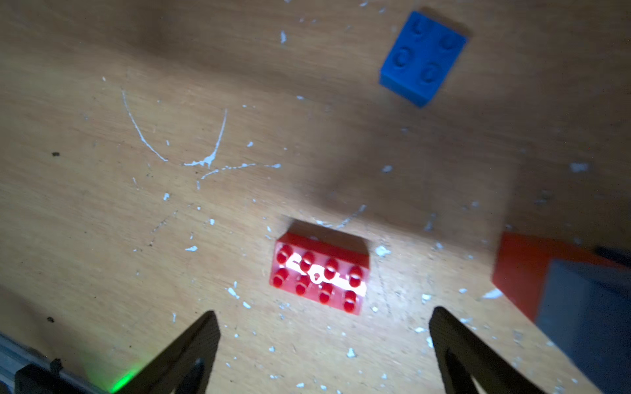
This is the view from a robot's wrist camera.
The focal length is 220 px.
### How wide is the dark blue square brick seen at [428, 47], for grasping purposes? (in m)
0.031 m

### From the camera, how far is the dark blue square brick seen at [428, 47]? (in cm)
11.5 cm

